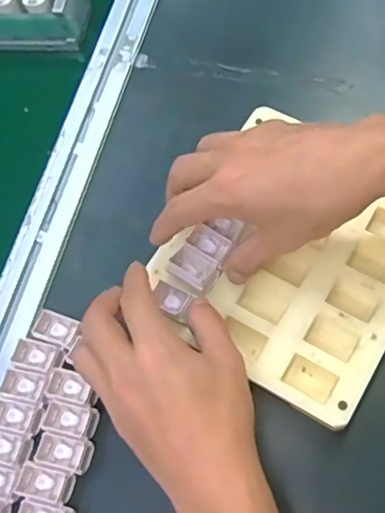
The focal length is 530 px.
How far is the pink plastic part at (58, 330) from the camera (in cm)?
39.3
